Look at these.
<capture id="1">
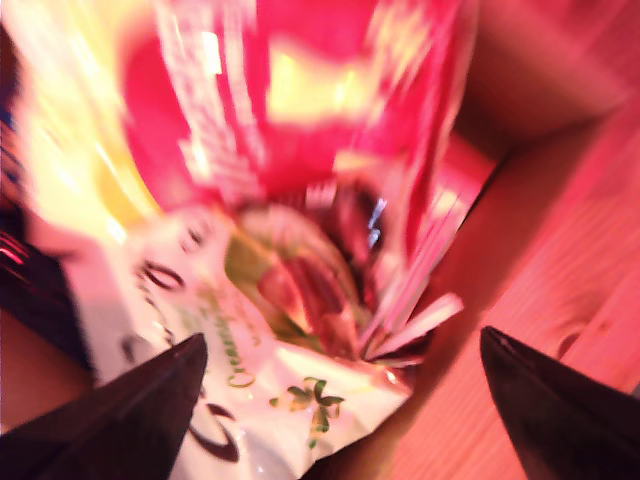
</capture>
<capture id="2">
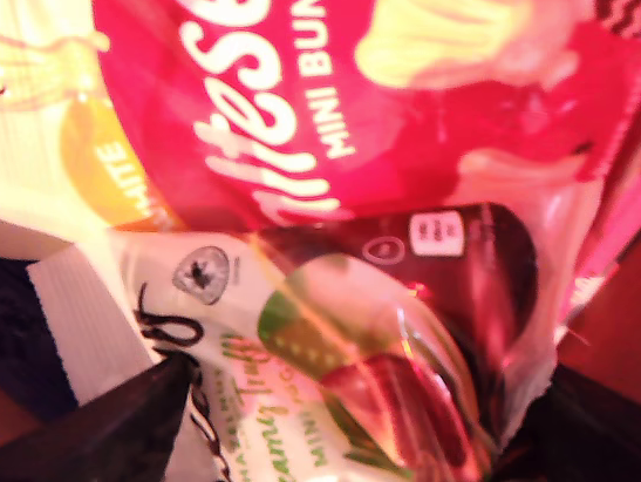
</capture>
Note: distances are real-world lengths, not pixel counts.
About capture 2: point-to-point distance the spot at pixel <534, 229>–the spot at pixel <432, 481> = 5.1 centimeters
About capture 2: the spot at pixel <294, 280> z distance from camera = 10.4 centimeters
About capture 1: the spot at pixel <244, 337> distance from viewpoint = 13.8 centimeters
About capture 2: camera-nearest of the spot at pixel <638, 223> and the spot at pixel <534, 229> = the spot at pixel <534, 229>
